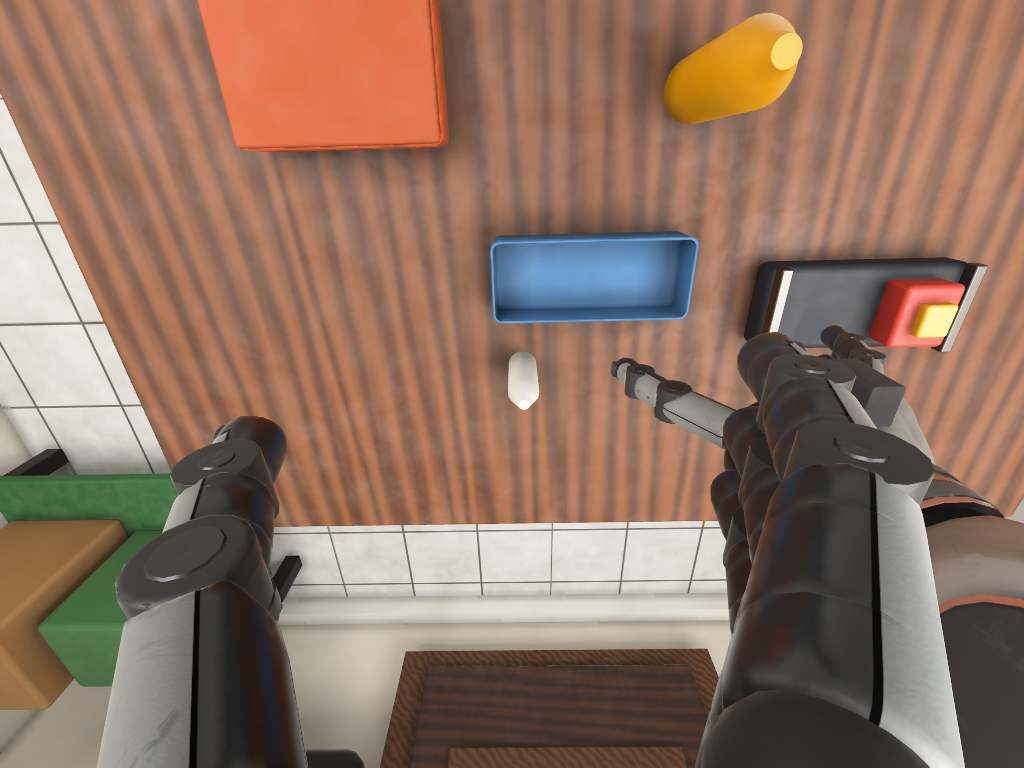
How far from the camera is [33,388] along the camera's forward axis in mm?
1506

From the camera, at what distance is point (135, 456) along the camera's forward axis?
162.9 centimetres

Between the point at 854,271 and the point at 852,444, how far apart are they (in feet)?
1.787

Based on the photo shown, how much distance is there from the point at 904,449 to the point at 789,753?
0.181 ft

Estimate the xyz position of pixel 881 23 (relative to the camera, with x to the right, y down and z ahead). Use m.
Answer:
(0.352, -0.344, 0.422)

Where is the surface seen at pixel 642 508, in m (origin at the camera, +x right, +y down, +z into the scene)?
(0.203, 0.194, 0.689)

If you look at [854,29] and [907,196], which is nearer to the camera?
[854,29]

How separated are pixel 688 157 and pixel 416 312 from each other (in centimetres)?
35.2

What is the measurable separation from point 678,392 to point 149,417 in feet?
2.310

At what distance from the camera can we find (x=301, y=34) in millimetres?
382

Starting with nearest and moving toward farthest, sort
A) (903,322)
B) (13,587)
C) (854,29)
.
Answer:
(854,29) < (903,322) < (13,587)

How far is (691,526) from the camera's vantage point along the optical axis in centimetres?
176.4

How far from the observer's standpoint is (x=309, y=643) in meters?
1.844

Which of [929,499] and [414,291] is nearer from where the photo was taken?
[929,499]

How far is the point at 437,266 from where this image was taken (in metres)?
0.526

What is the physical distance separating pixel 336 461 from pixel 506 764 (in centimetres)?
126.4

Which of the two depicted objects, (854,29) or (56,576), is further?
(56,576)

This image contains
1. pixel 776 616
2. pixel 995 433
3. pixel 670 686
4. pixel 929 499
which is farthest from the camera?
pixel 670 686

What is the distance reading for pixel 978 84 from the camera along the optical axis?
443mm

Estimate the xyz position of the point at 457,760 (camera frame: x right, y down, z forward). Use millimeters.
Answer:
(-166, 1147, 1348)

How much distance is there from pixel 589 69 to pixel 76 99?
1.717 feet

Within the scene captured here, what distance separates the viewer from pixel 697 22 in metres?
0.422

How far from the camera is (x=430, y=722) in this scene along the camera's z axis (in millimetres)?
1455
